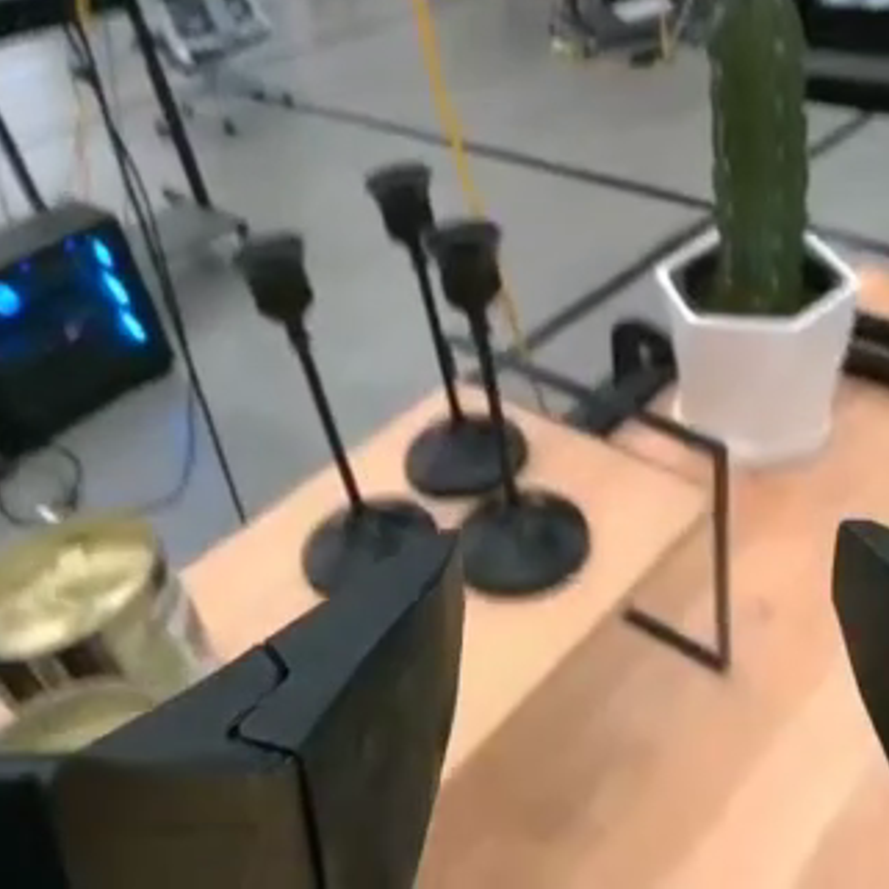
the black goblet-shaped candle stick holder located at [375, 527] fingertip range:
34.9 centimeters.
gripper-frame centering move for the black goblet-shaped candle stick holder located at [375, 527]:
Left: 10.1 centimeters, down: 15.4 centimeters.
